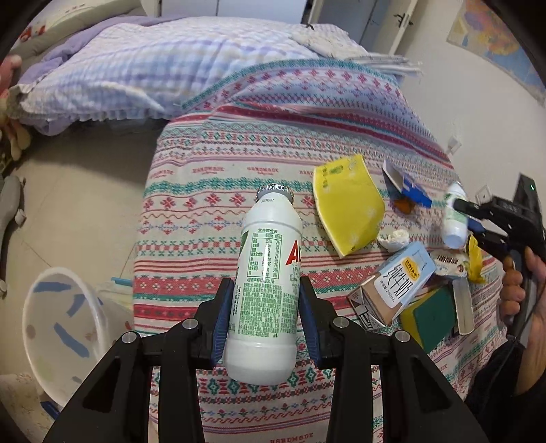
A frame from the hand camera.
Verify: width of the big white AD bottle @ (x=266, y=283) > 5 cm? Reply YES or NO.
NO

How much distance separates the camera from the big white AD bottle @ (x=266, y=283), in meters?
Maybe 0.094 m.

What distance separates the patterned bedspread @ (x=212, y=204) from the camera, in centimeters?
It's roughly 22.9 cm from the lens.

